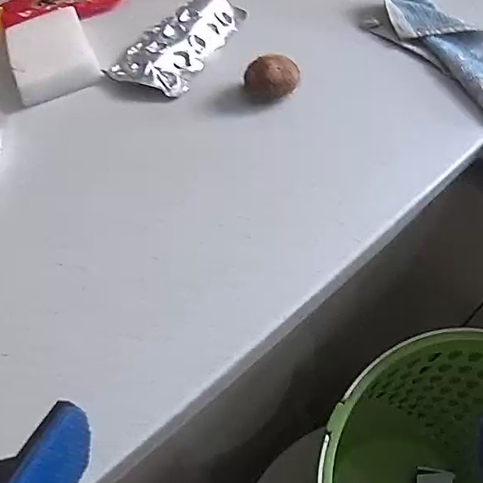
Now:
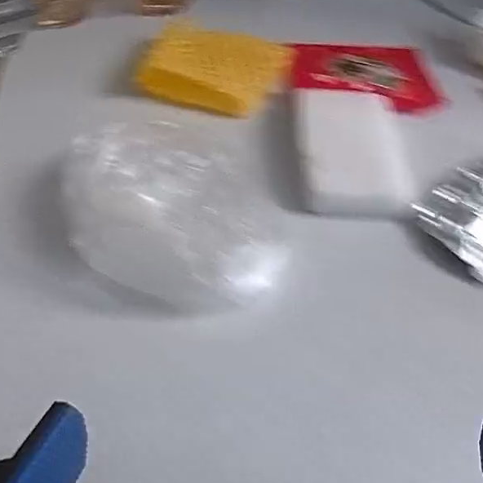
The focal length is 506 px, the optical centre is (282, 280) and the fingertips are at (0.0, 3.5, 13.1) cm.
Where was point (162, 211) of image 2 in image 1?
out of view
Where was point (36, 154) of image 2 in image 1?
out of view
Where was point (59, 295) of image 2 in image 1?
out of view
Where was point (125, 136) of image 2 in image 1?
out of view
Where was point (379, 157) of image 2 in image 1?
[70, 45]
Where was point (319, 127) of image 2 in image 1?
[17, 45]
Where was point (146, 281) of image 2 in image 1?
out of view
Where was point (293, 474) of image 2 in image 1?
[40, 278]
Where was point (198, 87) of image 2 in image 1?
out of view
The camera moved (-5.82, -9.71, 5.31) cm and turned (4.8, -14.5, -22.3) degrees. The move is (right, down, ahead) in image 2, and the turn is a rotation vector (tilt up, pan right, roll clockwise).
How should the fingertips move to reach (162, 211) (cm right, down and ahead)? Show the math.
Same point in image 1: out of view, so can't triangulate
Estimated depth ≈ 24.8 cm
Right of the camera ≈ -6.1 cm
Down from the camera ≈ -3.5 cm
Offset = (right, down, depth) - fingertips = (-6.1, -3.5, 24.8) - (0.0, 3.5, 13.1) = (-6.1, -7.0, 11.7) cm
Between the fingers? no
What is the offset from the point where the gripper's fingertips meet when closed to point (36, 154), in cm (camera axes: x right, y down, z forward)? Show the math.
Same point in image 1: out of view, so can't triangulate
Estimated depth ≈ 30.1 cm
Right of the camera ≈ -16.4 cm
Down from the camera ≈ -8.4 cm
Offset = (right, down, depth) - fingertips = (-16.4, -8.4, 30.1) - (0.0, 3.5, 13.1) = (-16.4, -11.9, 17.0) cm
Between the fingers? no
